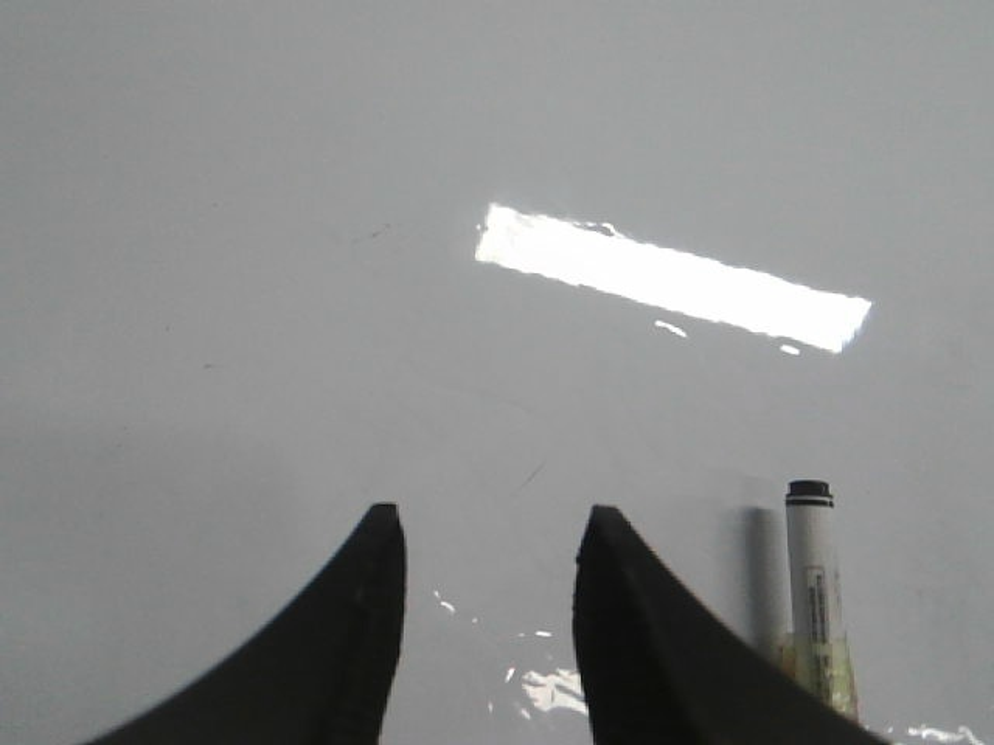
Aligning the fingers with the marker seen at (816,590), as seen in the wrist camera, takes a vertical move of 90mm down.
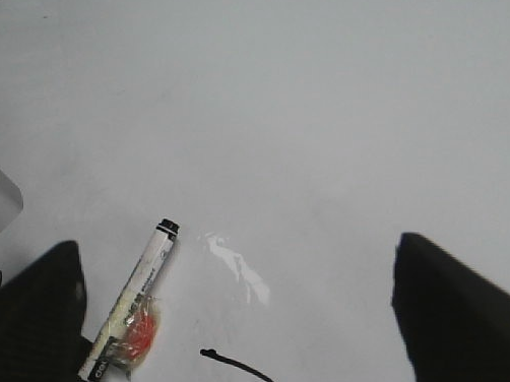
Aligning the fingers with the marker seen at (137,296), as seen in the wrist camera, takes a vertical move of 138mm down.
